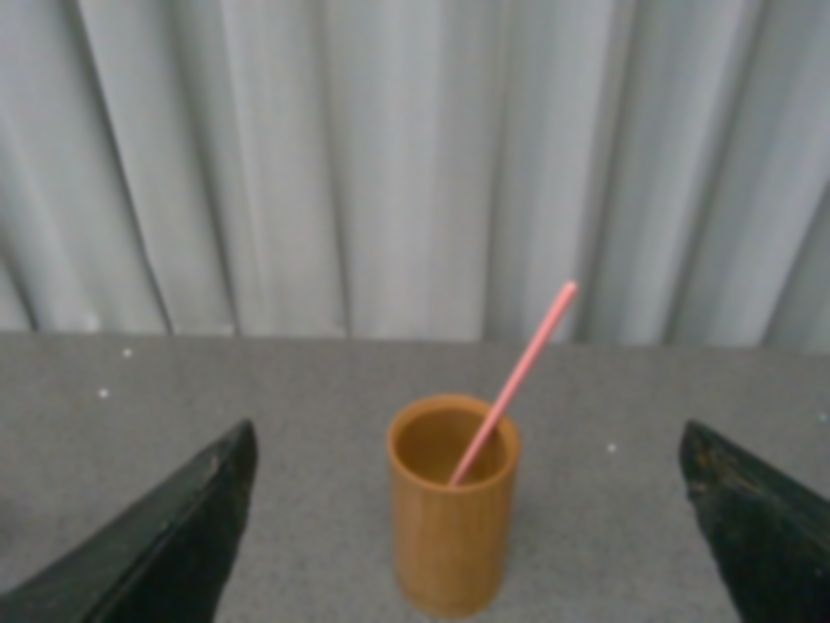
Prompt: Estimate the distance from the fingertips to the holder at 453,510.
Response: 21.0 cm

